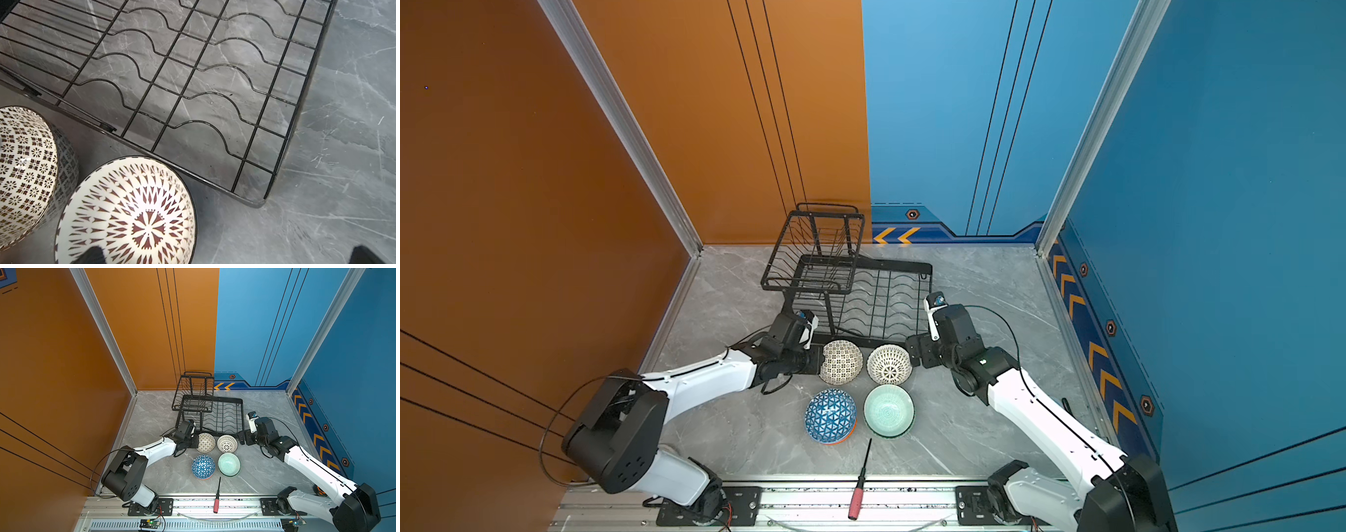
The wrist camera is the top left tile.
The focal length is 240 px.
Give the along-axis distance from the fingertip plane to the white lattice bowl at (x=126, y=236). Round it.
The white lattice bowl at (x=126, y=236): 10cm.

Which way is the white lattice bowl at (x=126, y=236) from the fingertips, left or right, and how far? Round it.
10cm left.

